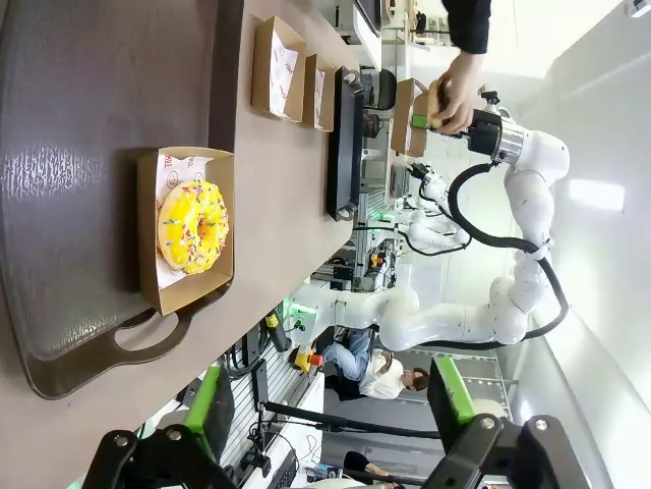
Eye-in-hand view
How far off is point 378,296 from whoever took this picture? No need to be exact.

112 cm.

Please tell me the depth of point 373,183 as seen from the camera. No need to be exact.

Maybe 264 cm.

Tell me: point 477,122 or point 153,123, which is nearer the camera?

Closer: point 153,123

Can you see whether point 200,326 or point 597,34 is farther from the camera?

Point 597,34 is farther.

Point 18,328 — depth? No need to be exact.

Point 18,328 sits about 19 cm away.

